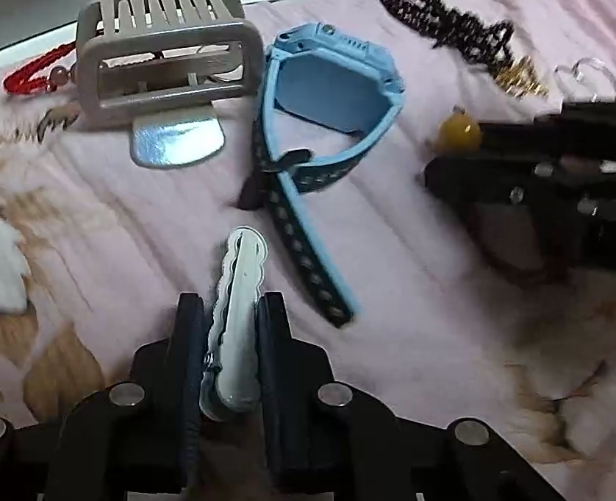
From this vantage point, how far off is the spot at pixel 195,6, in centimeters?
12.5 cm
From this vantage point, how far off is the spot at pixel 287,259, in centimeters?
14.5 cm
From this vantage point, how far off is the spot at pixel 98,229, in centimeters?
13.1 cm
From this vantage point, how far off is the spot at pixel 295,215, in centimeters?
13.4 cm
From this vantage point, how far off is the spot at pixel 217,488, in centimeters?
10.6 cm
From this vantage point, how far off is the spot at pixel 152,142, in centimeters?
14.8 cm
